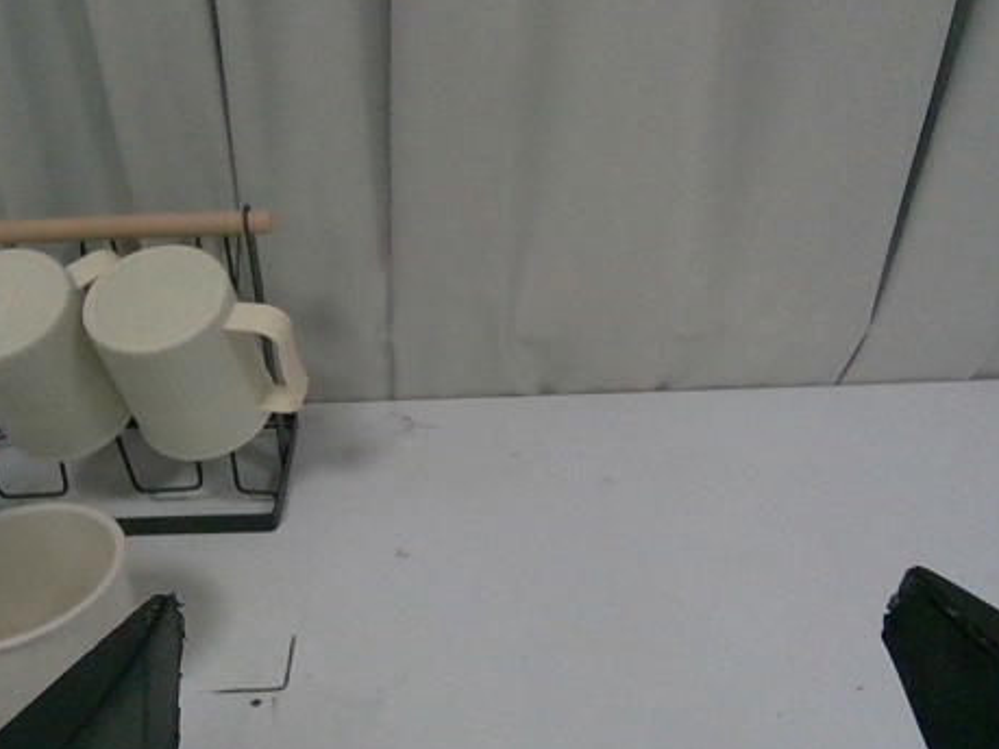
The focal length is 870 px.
How much jaw opening does the small white mug @ (170,327) require, in millimeters?
Answer: 86 millimeters
